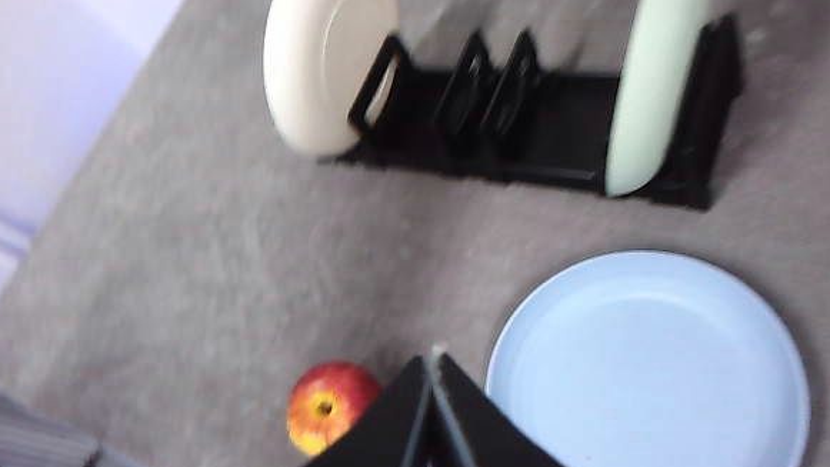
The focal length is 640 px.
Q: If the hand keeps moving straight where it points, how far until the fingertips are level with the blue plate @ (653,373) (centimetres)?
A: Still 26.3 cm.
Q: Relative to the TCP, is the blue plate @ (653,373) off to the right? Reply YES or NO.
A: YES
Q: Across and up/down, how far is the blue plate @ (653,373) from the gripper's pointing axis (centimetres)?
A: The gripper should go 15.0 cm right and 16.8 cm down.
